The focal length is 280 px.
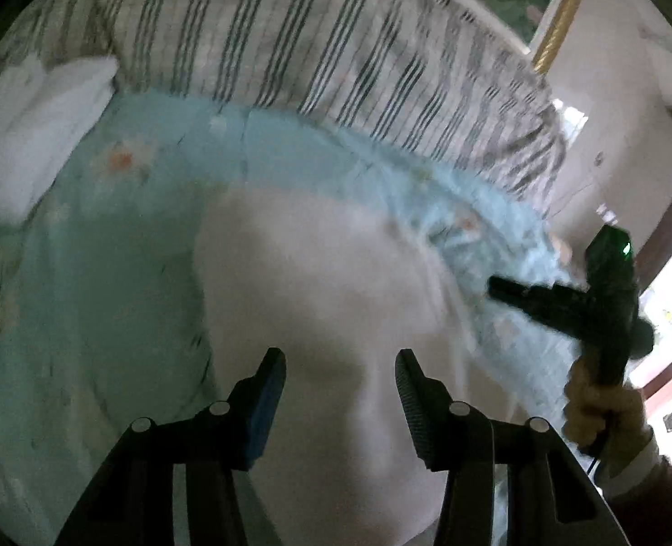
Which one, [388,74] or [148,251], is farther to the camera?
[388,74]

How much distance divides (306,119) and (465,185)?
38.3 centimetres

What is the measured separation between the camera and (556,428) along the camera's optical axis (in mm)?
228

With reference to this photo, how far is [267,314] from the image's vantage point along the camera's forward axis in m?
0.19

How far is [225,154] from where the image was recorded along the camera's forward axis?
0.34m

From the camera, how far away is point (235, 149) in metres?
0.36

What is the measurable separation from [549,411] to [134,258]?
488 millimetres

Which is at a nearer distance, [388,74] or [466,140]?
[388,74]

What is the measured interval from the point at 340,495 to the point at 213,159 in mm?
385

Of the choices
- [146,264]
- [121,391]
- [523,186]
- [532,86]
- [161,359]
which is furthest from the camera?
[523,186]

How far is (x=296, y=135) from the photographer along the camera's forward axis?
16.49 inches

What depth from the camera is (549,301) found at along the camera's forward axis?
0.18 metres

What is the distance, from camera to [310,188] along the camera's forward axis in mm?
371

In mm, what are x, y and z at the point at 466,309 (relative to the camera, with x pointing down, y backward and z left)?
(49, -349, -177)

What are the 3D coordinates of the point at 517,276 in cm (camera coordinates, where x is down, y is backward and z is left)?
(0.4, -45.2, -34.2)

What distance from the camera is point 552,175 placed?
28.51 inches

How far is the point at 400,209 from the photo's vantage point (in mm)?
447

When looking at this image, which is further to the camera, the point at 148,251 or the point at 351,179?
the point at 351,179

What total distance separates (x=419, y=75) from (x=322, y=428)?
1.869 ft

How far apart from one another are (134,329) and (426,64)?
597 mm

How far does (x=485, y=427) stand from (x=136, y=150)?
426 mm

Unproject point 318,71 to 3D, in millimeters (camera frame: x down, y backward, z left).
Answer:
(-338, -383, 31)

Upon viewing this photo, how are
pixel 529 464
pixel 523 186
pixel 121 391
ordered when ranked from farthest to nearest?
pixel 523 186
pixel 121 391
pixel 529 464
